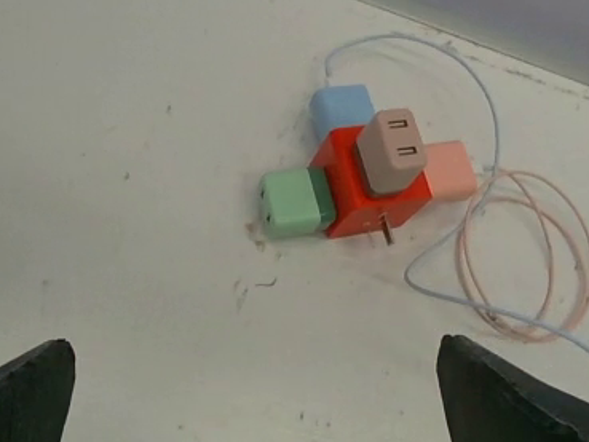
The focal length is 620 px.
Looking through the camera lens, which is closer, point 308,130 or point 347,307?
point 347,307

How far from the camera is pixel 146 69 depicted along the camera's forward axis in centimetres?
46.1

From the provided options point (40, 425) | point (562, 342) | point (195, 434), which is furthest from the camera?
point (562, 342)

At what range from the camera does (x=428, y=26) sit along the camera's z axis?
55.6cm

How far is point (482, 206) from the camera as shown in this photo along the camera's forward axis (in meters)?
0.491

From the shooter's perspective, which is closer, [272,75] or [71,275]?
[71,275]

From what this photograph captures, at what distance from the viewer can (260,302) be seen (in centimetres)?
41.7

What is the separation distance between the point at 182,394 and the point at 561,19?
1.503ft

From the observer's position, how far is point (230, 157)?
452 mm

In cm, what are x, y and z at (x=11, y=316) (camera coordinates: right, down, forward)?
(-17.3, 5.8, 37.5)

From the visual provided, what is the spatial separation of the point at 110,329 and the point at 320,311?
13.8 centimetres

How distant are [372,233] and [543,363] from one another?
0.158 metres

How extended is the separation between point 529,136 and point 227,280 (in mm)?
290

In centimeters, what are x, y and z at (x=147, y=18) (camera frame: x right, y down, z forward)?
(-11.2, -15.4, 47.7)

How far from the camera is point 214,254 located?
422mm

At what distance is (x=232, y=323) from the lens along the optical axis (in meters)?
0.408

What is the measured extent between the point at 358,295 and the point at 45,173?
8.98 inches

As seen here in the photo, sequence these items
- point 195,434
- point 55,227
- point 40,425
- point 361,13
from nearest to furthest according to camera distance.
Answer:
point 40,425, point 195,434, point 55,227, point 361,13

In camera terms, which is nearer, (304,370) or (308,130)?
(304,370)

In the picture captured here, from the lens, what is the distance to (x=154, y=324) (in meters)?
0.395

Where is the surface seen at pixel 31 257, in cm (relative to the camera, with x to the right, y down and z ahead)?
(-16.7, 2.3, 39.1)

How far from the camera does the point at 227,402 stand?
0.388 meters

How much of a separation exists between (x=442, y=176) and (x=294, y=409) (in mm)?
186
